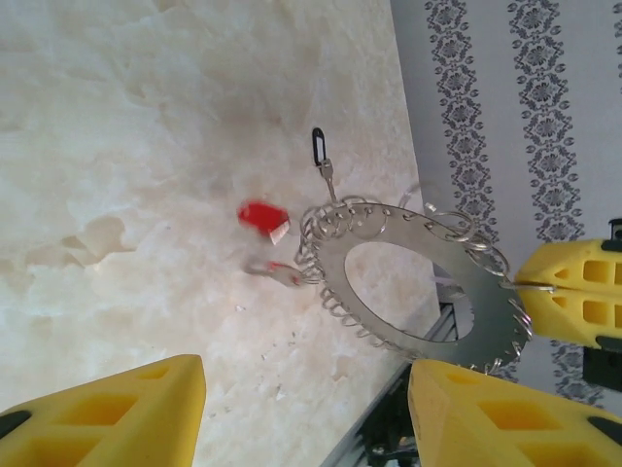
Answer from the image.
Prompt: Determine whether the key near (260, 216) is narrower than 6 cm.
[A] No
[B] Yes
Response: B

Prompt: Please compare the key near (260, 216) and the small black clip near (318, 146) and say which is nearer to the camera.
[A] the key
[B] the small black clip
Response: A

